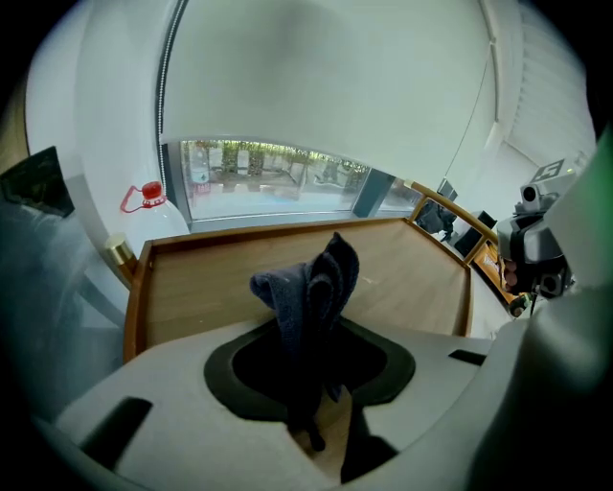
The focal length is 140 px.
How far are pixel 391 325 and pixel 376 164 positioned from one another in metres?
0.57

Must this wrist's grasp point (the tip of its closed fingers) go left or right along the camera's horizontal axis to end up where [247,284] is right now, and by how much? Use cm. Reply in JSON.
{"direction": "left", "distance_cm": 6.8}

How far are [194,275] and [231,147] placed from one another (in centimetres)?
52.3

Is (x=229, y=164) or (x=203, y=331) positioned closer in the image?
(x=203, y=331)

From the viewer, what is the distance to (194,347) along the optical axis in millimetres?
81

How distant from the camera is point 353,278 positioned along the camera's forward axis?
0.08 m

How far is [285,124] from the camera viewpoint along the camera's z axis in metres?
0.29

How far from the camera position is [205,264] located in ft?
0.46

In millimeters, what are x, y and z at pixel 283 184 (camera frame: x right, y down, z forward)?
(-103, -269, 650)

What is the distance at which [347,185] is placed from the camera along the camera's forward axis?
2.613 ft

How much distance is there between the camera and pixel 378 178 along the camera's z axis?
70.9 centimetres

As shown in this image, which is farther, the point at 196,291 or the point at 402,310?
the point at 402,310

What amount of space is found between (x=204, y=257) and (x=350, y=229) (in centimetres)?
25.8

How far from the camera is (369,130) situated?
390mm

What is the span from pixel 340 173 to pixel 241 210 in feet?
1.77

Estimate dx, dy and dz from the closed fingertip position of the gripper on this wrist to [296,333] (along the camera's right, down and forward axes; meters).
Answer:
(-0.013, -0.002, -0.036)

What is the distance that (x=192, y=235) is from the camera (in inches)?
5.85

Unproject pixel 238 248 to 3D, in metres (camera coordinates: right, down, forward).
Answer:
(-0.084, 0.009, 0.172)

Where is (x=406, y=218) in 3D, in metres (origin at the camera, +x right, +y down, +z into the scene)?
(0.357, -0.084, 0.451)

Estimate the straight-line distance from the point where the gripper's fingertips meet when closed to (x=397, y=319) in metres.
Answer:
0.12

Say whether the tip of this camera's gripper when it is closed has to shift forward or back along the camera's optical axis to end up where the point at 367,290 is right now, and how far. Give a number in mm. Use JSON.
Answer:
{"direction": "forward", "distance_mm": 69}

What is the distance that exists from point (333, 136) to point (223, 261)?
428 mm

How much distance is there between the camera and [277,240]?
0.21 meters

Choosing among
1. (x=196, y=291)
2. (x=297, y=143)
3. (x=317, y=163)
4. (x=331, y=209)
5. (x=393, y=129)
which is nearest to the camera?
(x=196, y=291)

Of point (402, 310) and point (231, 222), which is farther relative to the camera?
point (231, 222)

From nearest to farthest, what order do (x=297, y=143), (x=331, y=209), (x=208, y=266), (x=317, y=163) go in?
1. (x=208, y=266)
2. (x=297, y=143)
3. (x=317, y=163)
4. (x=331, y=209)

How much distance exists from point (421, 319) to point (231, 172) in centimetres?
70.4
